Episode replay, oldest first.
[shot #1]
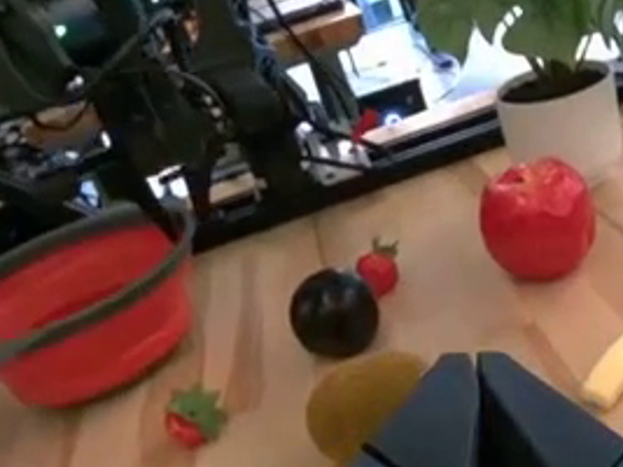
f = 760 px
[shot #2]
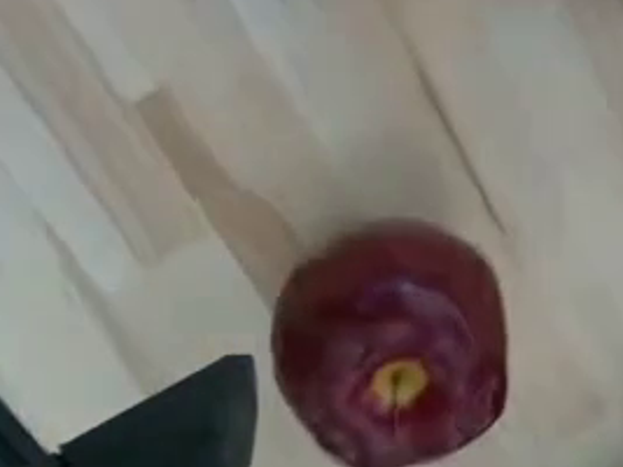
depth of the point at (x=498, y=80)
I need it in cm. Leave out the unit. 24.1
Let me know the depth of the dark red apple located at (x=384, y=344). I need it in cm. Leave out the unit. 18.6
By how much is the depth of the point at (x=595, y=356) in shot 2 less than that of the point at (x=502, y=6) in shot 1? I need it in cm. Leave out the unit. 21.7
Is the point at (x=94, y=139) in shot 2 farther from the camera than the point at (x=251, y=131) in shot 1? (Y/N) N
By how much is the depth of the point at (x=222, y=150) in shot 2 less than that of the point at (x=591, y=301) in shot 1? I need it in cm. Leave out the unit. 20.2
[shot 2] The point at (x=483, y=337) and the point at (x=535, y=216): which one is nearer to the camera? point at (x=483, y=337)
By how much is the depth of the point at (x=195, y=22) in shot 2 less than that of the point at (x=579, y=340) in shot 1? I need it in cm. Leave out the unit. 18.5
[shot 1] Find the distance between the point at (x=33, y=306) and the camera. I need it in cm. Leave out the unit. 62.0
